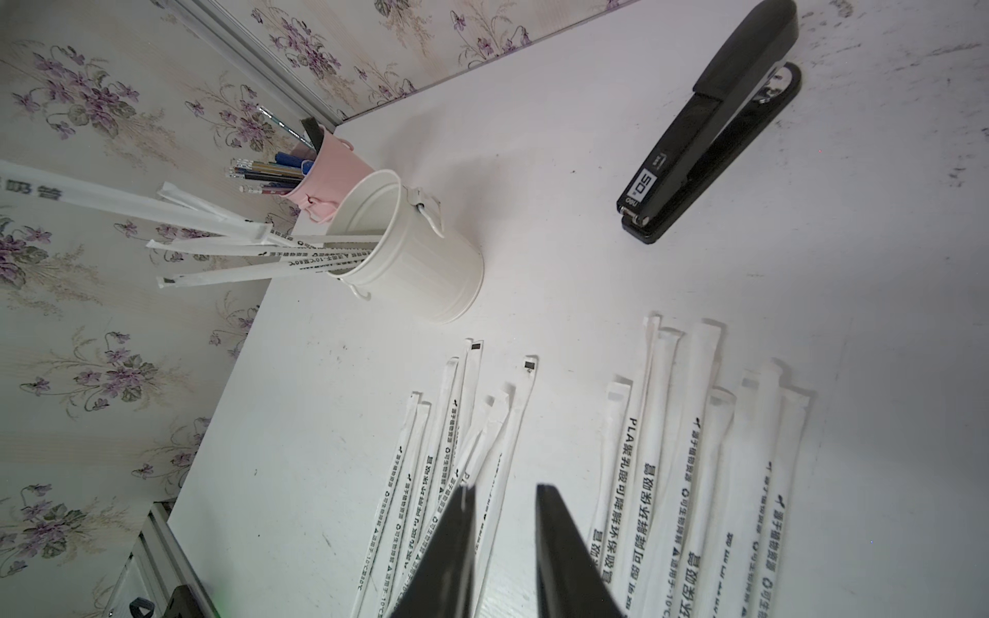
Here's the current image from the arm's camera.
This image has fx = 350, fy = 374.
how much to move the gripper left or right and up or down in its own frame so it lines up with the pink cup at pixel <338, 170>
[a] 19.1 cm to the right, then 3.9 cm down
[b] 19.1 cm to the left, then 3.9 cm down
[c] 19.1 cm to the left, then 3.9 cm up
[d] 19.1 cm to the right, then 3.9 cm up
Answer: [c] 19.1 cm to the left, then 3.9 cm up
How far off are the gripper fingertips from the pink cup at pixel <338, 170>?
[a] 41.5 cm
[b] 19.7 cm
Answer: [a] 41.5 cm
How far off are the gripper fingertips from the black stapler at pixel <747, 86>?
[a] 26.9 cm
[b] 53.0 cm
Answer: [a] 26.9 cm
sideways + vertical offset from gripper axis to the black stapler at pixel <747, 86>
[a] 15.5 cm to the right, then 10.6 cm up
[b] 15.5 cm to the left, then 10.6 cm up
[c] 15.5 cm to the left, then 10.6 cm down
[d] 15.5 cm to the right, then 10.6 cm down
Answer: [a] 15.5 cm to the right, then 10.6 cm up
